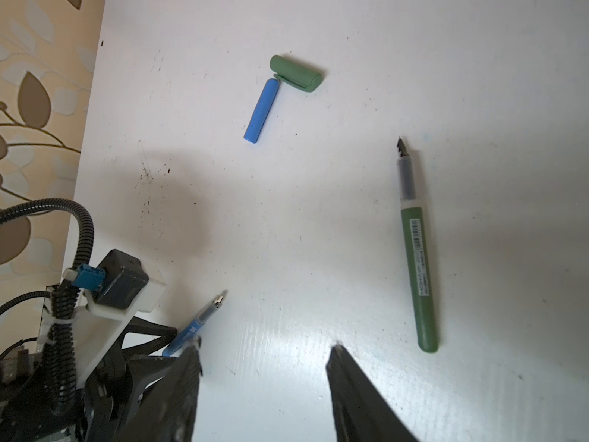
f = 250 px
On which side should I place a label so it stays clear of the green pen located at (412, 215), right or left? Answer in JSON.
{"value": "left"}
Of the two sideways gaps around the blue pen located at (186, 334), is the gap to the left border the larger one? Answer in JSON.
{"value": "no"}
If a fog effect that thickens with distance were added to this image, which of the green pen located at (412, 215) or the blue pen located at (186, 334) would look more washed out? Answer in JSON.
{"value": "the blue pen"}
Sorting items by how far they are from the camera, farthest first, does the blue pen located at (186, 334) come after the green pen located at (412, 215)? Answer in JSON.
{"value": "no"}
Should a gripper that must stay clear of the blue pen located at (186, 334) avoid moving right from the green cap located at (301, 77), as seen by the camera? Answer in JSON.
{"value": "no"}
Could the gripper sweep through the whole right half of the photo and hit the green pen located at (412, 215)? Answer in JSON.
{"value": "yes"}
